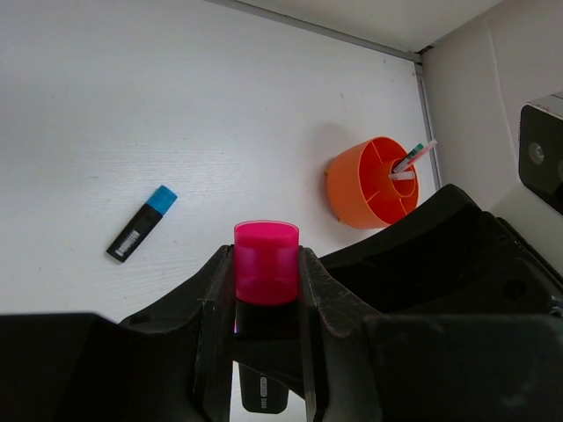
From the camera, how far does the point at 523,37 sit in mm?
694

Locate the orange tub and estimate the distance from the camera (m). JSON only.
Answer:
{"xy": [347, 192], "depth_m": 0.541}

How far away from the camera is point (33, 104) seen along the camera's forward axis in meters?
0.379

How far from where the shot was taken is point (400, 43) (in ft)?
2.541

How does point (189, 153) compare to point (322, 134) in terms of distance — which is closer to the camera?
point (189, 153)

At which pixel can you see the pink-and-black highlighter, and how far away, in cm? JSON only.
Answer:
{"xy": [266, 280], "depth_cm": 13.4}

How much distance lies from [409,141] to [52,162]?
67.0 cm

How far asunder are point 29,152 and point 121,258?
15.0 centimetres

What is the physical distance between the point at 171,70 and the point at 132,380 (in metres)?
0.501

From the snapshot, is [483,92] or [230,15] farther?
[483,92]

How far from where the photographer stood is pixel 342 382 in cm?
5.2

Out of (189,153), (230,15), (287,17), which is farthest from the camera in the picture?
(287,17)

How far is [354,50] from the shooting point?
0.698 meters

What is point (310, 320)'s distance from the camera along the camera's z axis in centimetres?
7.7

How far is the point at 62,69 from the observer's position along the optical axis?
400mm

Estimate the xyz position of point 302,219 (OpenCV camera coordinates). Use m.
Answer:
(0.030, 0.005, 0.567)

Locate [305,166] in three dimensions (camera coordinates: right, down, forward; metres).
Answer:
(0.037, -0.084, 0.587)

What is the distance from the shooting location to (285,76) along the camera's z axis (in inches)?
23.13

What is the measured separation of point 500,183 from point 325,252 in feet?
1.519
